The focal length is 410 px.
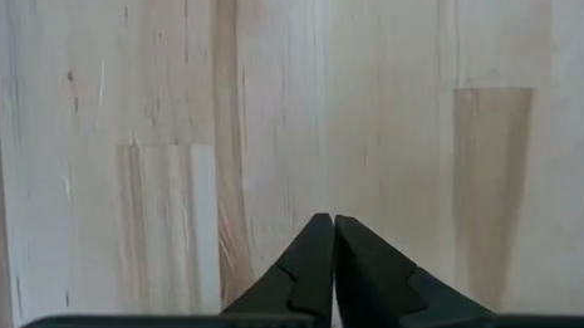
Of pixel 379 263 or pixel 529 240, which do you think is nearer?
pixel 379 263

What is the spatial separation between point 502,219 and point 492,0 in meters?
0.088

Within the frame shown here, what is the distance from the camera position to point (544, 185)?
0.532ft

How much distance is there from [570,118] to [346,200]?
0.317 feet

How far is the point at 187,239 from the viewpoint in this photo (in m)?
0.170

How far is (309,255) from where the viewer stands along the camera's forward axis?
3.07 inches

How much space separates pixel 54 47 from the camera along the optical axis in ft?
0.551

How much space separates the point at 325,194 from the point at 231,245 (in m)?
0.044

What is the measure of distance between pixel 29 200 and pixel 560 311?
226 millimetres

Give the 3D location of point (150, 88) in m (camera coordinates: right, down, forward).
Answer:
(-0.058, -0.031, 0.167)

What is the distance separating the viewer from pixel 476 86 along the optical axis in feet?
0.531

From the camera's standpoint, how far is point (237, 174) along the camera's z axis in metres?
0.167

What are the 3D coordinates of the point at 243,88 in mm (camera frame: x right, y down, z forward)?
(-20, -31, 166)

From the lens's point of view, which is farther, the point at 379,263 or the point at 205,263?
the point at 205,263

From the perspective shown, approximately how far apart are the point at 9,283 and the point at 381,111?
173mm

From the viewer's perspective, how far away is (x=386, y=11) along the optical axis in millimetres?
162

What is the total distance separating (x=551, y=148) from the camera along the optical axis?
161 mm

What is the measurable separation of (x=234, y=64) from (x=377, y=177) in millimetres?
74

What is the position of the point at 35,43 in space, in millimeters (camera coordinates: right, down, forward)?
(-105, -50, 168)

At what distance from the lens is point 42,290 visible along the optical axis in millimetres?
173
